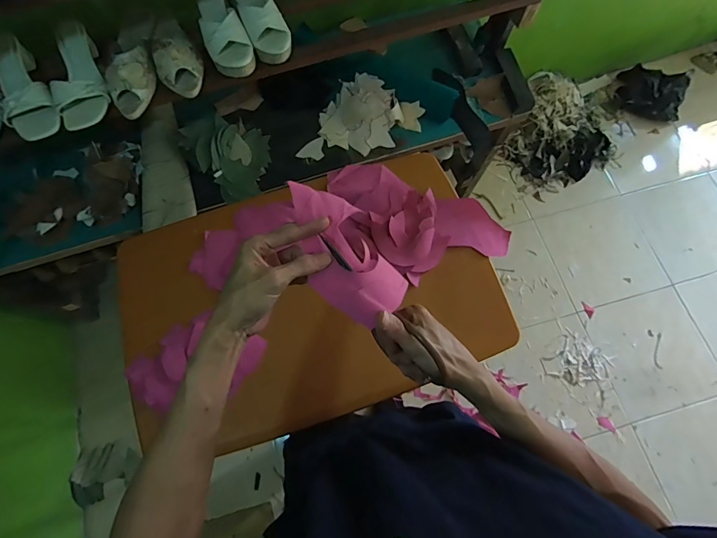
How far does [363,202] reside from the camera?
2.714ft

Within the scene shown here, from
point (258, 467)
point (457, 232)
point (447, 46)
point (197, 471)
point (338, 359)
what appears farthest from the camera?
point (258, 467)

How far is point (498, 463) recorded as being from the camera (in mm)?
368

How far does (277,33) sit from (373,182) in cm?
34.6

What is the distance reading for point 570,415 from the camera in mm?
1411

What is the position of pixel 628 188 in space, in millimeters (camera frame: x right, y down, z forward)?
(1071, -325, 1615)

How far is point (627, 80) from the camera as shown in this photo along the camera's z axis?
1.690m

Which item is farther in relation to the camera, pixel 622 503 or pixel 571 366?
pixel 571 366

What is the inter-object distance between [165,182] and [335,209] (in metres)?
0.629

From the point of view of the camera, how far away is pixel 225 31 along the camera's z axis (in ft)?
2.306

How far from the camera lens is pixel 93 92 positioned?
690 millimetres

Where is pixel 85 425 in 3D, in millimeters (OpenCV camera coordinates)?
(-924, 524, 1309)

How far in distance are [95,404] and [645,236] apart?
82.78 inches

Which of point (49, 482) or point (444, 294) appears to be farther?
point (49, 482)

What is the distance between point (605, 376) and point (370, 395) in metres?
1.138

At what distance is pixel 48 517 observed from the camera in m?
1.086

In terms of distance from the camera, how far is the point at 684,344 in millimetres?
1465

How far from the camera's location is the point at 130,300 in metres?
0.736

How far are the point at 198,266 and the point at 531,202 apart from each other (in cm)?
131.8

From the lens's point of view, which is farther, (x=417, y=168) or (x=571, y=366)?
(x=571, y=366)

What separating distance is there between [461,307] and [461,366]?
0.383 meters

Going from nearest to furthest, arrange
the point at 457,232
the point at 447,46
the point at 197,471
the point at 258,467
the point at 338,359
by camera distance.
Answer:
the point at 197,471, the point at 338,359, the point at 457,232, the point at 447,46, the point at 258,467

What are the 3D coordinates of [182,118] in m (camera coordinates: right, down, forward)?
(-0.456, -0.388, 0.976)
